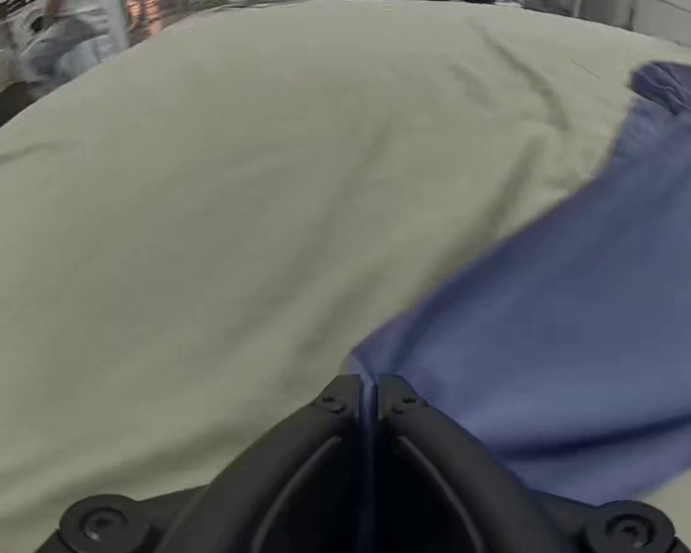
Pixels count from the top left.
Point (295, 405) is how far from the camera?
roughly 120 mm

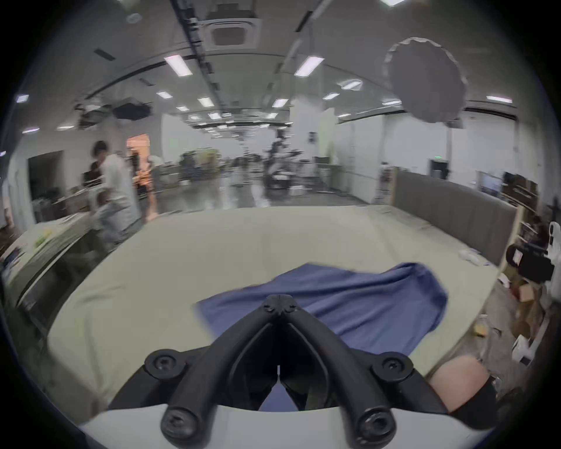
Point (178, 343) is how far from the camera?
roughly 240 mm

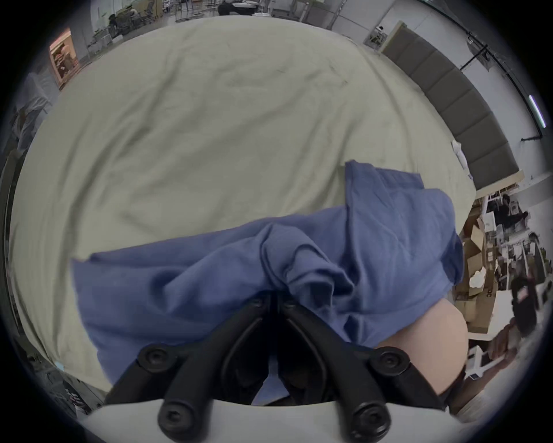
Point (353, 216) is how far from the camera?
roughly 103 mm

